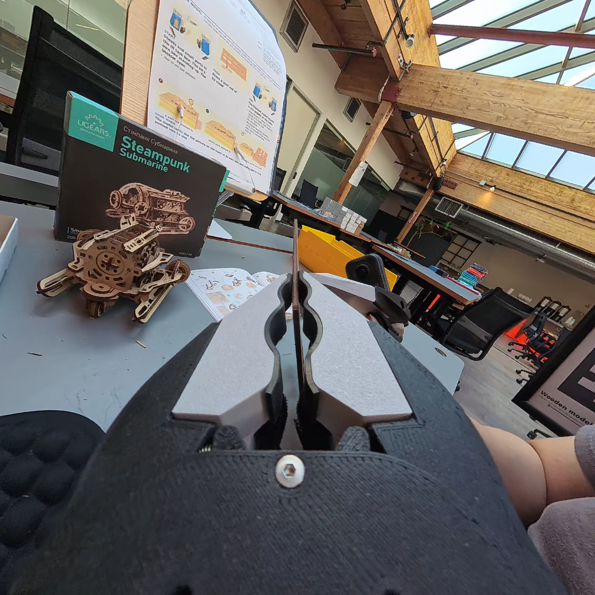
**Question:** The spot at (x=452, y=83) closer than the spot at (x=386, y=365)?
**Answer:** No.

**Question:** What's the range from the camera to the spot at (x=307, y=533) in cm?
**Answer:** 4.2

**Question:** Tell me if the spot at (x=325, y=517) is nearer to the camera than 1.8cm.
**Answer:** No.

